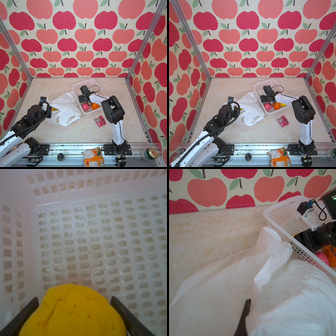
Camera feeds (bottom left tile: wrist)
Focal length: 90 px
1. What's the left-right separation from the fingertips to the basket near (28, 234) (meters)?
0.054 m to the left
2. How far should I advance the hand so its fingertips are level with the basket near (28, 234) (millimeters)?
50 mm
